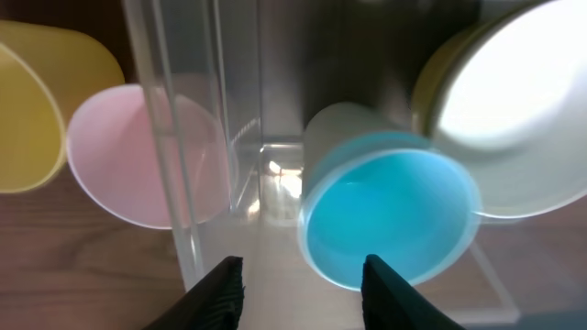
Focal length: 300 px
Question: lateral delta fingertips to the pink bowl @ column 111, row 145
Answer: 9.5 cm left

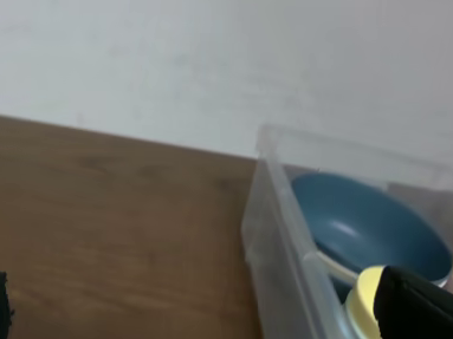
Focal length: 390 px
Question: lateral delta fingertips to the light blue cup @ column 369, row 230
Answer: 21.4 cm right

